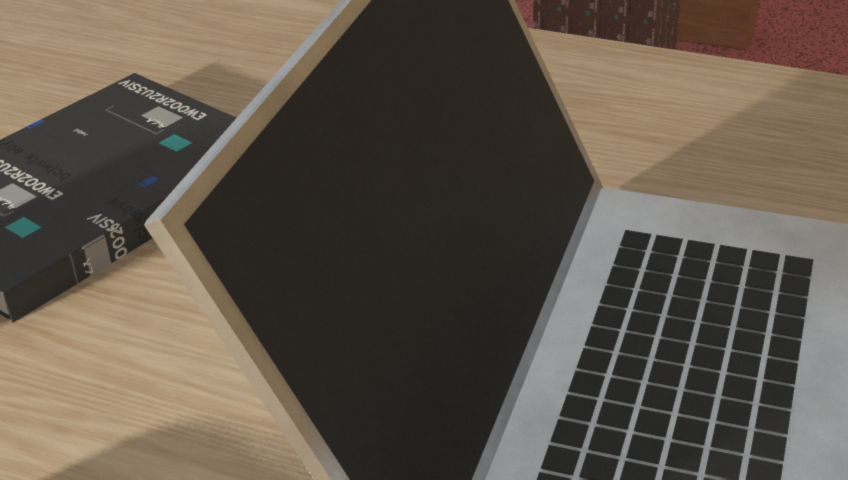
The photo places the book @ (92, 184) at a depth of 0.815 metres.
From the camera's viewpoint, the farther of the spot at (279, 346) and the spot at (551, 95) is the spot at (551, 95).
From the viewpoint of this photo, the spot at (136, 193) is 0.805 metres away.
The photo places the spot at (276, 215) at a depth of 0.510 metres.
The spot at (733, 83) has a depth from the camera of 0.934 metres.
